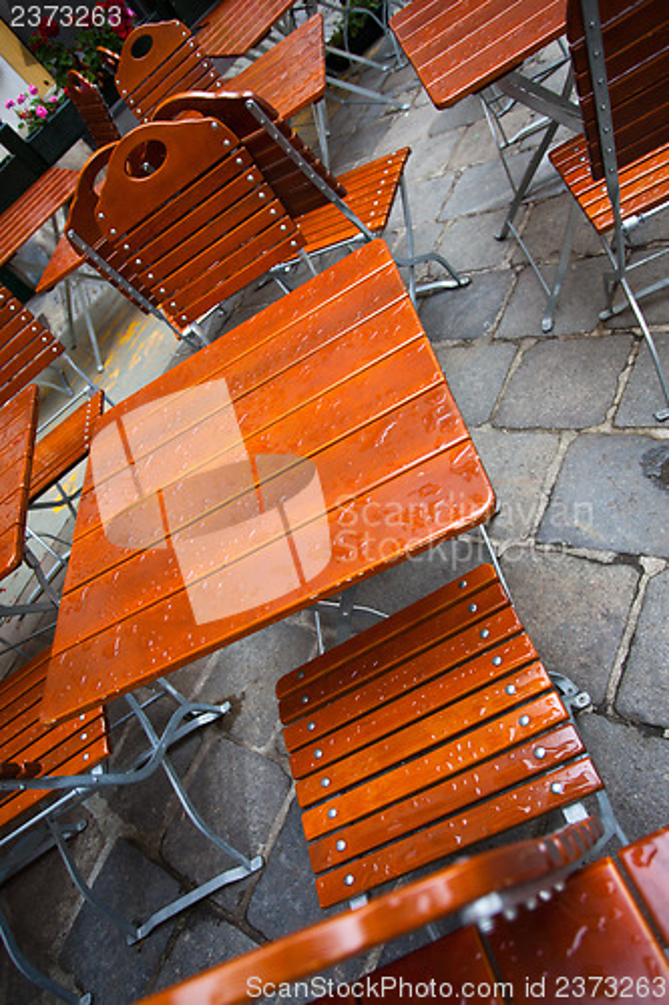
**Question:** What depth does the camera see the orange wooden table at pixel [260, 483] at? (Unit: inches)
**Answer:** That's 40.2 in.

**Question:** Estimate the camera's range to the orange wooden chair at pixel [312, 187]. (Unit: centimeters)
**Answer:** About 158.6 cm.

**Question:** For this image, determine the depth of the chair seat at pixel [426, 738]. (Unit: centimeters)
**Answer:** Roughly 94.5 cm.

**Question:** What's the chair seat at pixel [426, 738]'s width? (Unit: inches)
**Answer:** Around 15.1 in, I'd say.

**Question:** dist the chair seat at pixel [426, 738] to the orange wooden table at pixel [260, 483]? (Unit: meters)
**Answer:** ~0.411 m

